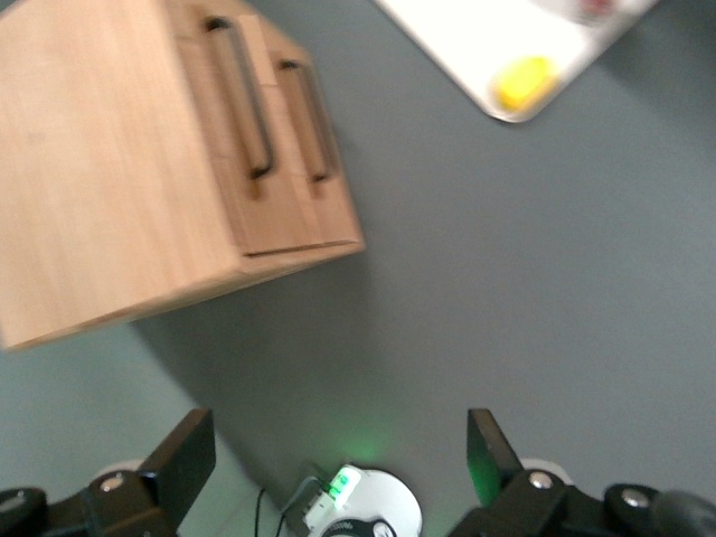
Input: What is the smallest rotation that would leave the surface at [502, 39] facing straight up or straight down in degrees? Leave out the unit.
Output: 0
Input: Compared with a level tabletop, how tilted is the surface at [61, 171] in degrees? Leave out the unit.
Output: 1
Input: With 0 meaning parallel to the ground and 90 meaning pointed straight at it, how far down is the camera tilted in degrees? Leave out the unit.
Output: 68
